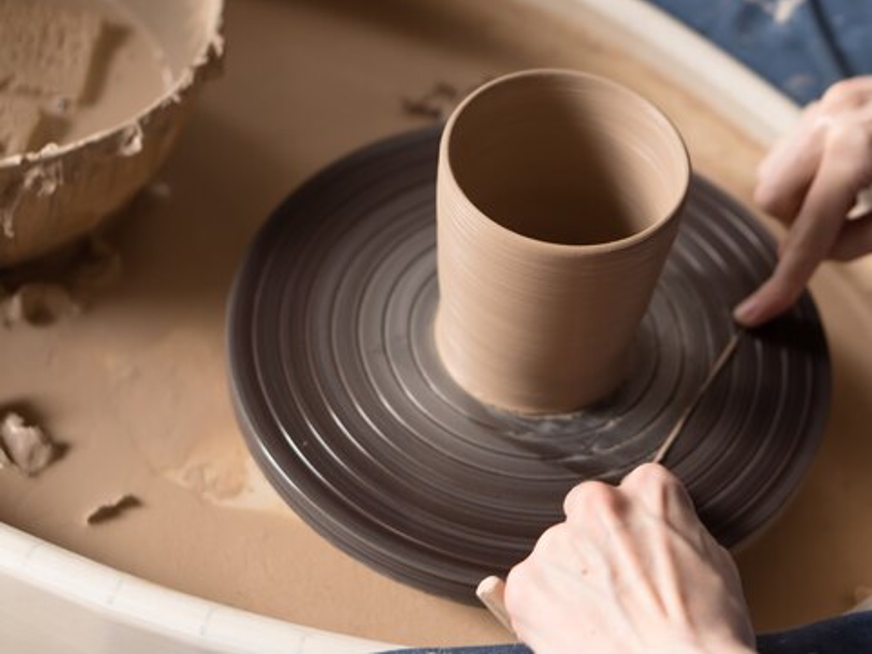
[request] From the camera, how far is the cylindrical clay pot?
[reply] approximately 0.813 m
[request] Ignore everything else; how wide is the cylindrical clay pot?
[reply] approximately 0.087 m
[request] Measure longest side of the cylindrical clay pot.
[reply] approximately 0.130 m
